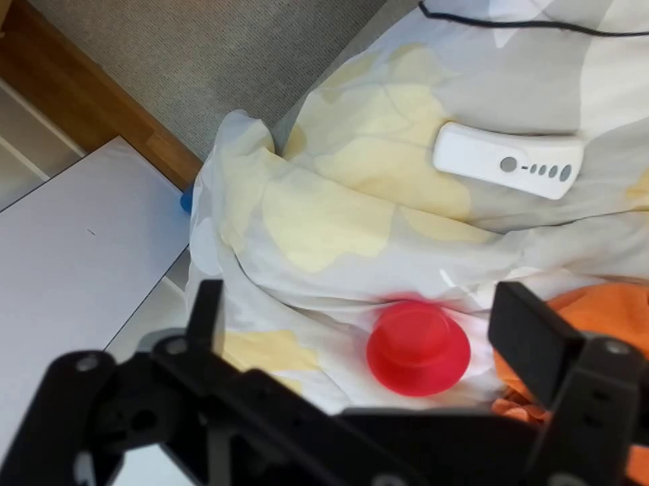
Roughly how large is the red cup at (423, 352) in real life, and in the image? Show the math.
Physical span ~ 11.5 cm
Opposite edges: (373, 330), (464, 371)
Apparent span = sqrt((464 - 373)**2 + (371 - 330)**2) = 100 px
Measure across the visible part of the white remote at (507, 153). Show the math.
Physical span ~ 5.0 cm
Opposite edges: (504, 186), (510, 135)
Apparent span = sqrt((510 - 504)**2 + (186 - 135)**2) = 51 px
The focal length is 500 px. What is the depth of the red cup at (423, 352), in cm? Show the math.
Depth = focal length * physical span / apparent span = 500 * 11.5 / 100 = 57.5 cm
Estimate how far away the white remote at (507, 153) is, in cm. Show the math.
Depth = focal length * physical span / apparent span = 500 * 5.0 / 51 = 49.0 cm
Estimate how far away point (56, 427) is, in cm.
8.8
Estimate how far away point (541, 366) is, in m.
0.13
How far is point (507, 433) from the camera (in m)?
0.09
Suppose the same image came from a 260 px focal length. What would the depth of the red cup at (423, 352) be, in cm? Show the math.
Depth = focal length * physical span / apparent span = 260 * 11.5 / 100 = 29.9 cm
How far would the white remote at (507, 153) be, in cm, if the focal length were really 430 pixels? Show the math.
Depth = focal length * physical span / apparent span = 430 * 5.0 / 51 = 42.2 cm
